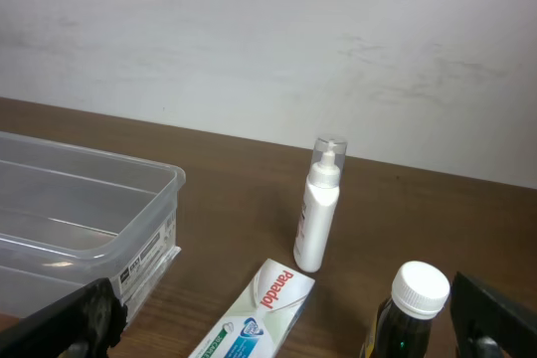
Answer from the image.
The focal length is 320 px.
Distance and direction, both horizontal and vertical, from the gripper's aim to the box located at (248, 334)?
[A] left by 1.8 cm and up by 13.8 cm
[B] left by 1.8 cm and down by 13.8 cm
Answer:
B
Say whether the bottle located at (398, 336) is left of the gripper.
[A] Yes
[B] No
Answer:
B
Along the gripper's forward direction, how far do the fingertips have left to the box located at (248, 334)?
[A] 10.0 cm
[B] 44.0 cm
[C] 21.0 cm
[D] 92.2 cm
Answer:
A
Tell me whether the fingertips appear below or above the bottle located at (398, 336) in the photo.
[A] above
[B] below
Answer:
A
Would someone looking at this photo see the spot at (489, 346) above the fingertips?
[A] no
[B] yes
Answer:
A
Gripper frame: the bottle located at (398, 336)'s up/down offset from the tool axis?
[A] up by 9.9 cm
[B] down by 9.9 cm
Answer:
B
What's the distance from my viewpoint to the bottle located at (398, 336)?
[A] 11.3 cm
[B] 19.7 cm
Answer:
B
